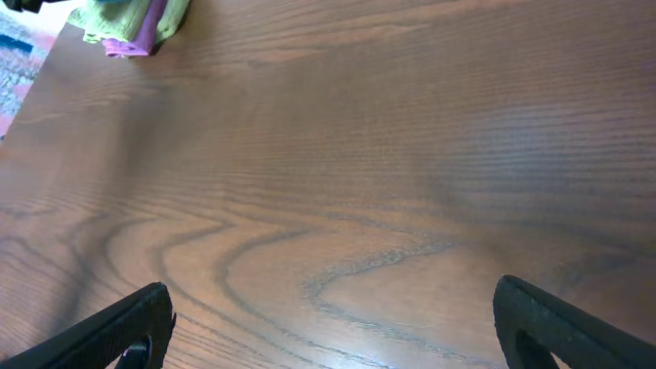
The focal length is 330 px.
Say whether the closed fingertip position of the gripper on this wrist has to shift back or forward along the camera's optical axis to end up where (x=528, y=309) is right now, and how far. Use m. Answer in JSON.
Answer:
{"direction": "back", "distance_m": 0.019}

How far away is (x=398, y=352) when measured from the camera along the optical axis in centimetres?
19.7

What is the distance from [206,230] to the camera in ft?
1.042

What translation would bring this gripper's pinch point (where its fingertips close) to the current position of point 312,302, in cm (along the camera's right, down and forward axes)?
(-0.9, 5.1, 14.2)

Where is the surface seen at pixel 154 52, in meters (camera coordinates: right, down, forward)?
(-0.271, -0.207, 0.524)

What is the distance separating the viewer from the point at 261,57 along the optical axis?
14.74 inches

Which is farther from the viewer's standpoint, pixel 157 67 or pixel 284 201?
pixel 157 67

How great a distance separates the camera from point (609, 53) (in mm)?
199

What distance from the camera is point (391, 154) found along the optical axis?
24.8 cm

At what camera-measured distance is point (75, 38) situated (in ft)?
2.539

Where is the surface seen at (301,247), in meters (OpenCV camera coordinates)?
(-0.018, 0.050, 0.258)

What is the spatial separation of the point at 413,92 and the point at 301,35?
0.522ft

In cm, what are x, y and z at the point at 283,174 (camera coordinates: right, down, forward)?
(-3.6, -0.7, 29.4)

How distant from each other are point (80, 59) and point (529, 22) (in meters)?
0.823

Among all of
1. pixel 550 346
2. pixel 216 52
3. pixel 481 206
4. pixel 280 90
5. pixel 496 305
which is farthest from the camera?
pixel 216 52

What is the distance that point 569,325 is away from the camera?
0.066m

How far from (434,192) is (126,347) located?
0.624ft

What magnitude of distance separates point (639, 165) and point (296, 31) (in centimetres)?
31.1

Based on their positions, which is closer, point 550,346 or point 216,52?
point 550,346

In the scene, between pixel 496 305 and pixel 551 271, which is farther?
pixel 551 271

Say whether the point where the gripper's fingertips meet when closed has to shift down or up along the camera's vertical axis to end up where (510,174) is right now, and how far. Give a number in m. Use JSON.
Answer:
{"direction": "up", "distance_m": 0.040}

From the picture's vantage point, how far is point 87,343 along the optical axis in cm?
6.7

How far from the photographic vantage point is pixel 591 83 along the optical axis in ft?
0.648

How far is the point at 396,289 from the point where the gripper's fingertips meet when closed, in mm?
129

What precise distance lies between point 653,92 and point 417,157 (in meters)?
0.131

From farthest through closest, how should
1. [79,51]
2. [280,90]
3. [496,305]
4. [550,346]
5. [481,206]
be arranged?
1. [79,51]
2. [280,90]
3. [481,206]
4. [496,305]
5. [550,346]

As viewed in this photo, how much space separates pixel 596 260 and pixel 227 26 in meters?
0.455
